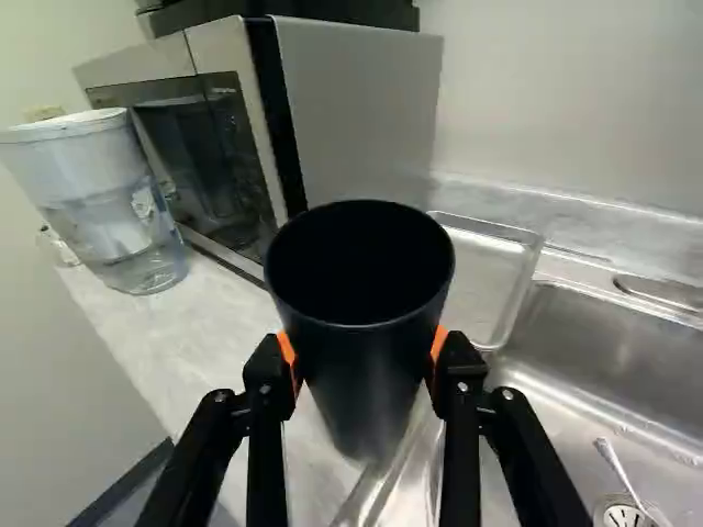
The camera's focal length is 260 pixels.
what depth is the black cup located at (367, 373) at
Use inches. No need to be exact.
4 inches
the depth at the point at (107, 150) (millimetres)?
312 millimetres
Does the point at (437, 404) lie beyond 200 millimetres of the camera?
nope
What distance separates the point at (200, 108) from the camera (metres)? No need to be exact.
0.26 metres
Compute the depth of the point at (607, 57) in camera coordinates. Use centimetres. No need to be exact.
36 centimetres
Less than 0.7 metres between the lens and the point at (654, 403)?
yep
